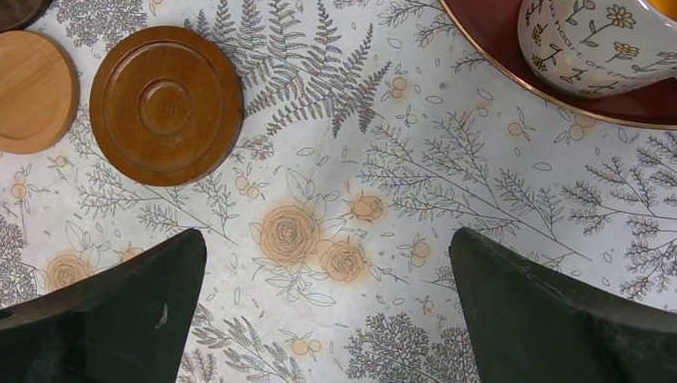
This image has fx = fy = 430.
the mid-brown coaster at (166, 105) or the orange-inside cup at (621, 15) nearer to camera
orange-inside cup
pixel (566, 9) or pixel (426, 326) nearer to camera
pixel (566, 9)
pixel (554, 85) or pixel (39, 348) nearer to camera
pixel (39, 348)
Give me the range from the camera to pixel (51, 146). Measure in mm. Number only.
310
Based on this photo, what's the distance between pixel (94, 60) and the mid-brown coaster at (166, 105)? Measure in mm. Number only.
70
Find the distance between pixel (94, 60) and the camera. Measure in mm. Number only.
306
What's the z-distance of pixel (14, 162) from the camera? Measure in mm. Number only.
317
